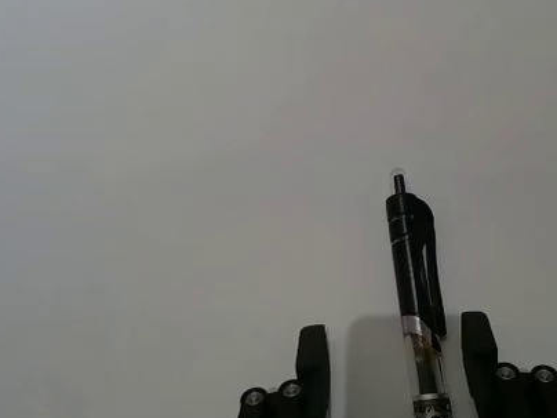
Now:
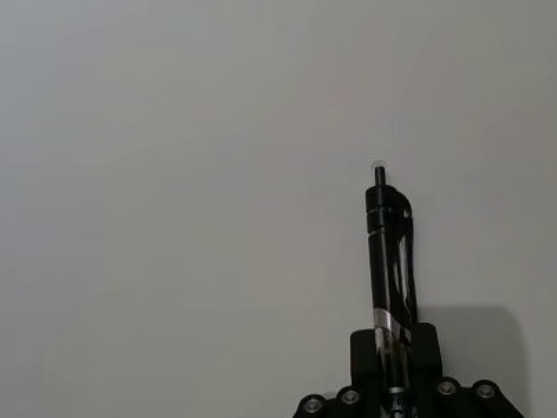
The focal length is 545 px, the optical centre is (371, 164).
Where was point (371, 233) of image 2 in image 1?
[395, 241]
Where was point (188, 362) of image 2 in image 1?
[199, 370]
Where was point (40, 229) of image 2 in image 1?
[44, 225]
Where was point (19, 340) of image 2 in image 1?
[19, 341]
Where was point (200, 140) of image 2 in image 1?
[216, 140]
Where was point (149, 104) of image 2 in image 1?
[163, 100]
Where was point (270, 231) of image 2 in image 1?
[288, 237]
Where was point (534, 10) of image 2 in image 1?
out of view
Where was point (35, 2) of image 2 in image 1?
out of view
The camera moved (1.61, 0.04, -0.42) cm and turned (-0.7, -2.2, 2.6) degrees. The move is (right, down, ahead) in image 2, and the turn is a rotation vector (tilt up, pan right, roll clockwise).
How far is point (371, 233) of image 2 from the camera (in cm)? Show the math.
Match in image 1: (395, 241)
Lens distortion: small
Without the rotation = (395, 241) rotated by (0.7, 2.2, -2.6) degrees = (419, 233)
Parallax in x = 419 - 371 = 48 px
Pixels from centre = 419 - 371 = 48 px
Depth = (focal length · move right - pixels from centre · move ahead) / parallax = (545 · 1.61 - 48 · (-0.42)) / 48 = (877.45 - (-20.16)) / 48 = 897.61 / 48 = 18.7 cm
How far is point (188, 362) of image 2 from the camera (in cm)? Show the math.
Match in image 1: (199, 370)
Lens distortion: small
Without the rotation = (199, 370) rotated by (0.7, 2.2, -2.6) degrees = (232, 367)
Parallax in x = 232 - 188 = 44 px
Pixels from centre = 232 - 371 = -139 px
Depth = (focal length · move right - pixels from centre · move ahead) / parallax = (545 · 1.61 - (-139) · (-0.42)) / 44 = (877.45 - 58.38) / 44 = 819.07 / 44 = 18.6 cm
